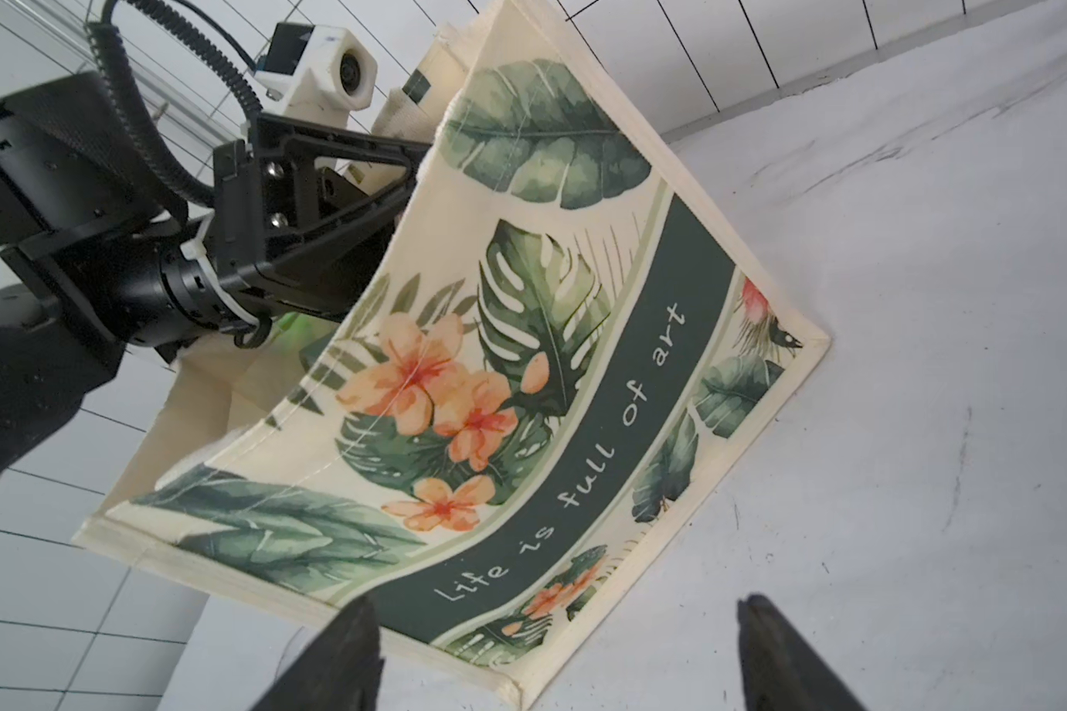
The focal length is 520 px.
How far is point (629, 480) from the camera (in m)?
0.287
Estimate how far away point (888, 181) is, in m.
0.349
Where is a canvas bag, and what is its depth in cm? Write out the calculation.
Location: (570, 348)
Opposite edges: (295, 619), (667, 147)
Apparent span = √((667 - 295)² + (619 - 147)²) = 601 px
Actual span ≈ 26.0 cm
Distance from the camera = focal length × actual span / apparent span = 520 × 26.0 / 601 = 22.5 cm
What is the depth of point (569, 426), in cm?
25.1
